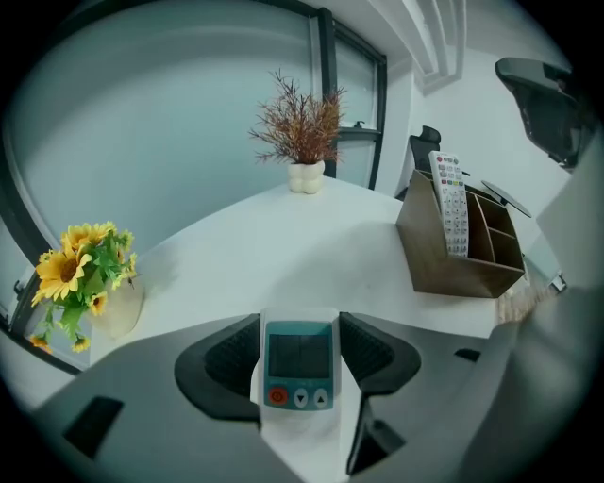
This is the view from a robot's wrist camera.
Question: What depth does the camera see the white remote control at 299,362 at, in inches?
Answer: 3.5 inches.

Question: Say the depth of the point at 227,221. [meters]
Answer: 0.316 meters.

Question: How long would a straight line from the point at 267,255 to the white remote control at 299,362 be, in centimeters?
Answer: 16.5 centimeters.

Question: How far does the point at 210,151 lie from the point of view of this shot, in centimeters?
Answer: 50.4 centimeters.

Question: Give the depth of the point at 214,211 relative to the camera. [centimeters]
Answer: 65.4 centimeters.

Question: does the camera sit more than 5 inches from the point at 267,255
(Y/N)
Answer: Y.

